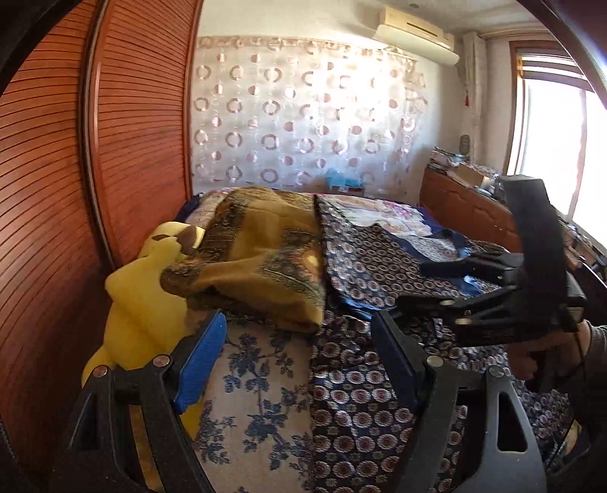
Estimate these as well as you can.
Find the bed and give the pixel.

[262, 398]

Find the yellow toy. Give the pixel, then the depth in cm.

[140, 303], 29cm

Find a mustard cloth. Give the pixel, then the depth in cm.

[262, 250], 26cm

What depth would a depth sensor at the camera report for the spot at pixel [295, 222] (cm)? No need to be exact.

Close to 29cm.

